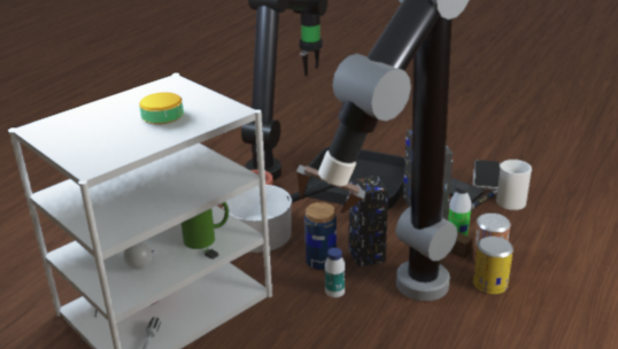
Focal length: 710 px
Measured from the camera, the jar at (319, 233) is 1.62m away.
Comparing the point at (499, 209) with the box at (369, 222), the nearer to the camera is the box at (369, 222).
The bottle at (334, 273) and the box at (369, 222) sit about 0.15m from each other.
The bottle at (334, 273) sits 1.56m from the camera.
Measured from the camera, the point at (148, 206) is 1.35m away.
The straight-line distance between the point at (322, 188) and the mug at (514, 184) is 0.50m.
